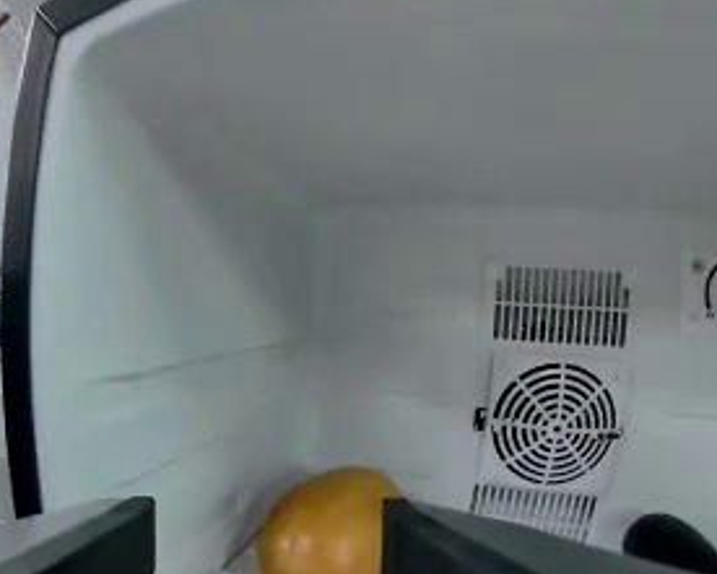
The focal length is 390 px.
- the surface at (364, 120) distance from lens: 14.7 cm
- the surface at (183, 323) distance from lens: 15.1 cm
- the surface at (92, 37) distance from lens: 8.8 cm
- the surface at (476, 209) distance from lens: 26.6 cm
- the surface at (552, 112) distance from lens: 13.6 cm
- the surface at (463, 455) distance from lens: 26.3 cm
